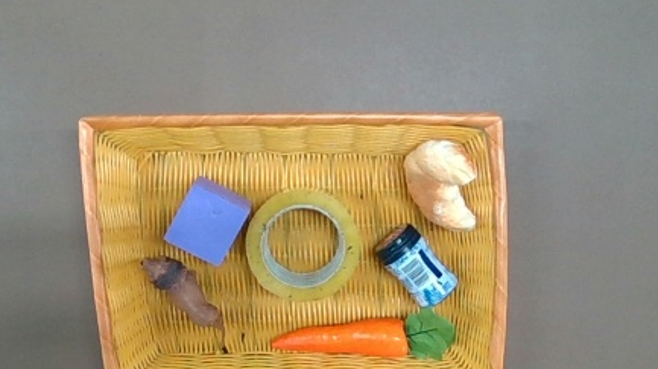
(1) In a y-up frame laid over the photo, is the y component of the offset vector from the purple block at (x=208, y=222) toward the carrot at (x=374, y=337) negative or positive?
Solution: negative
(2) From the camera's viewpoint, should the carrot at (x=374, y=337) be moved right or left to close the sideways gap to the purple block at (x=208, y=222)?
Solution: left
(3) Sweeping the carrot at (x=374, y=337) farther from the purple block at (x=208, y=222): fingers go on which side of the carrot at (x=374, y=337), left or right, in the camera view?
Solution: left
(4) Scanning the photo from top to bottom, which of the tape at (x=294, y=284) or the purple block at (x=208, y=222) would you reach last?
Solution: the tape
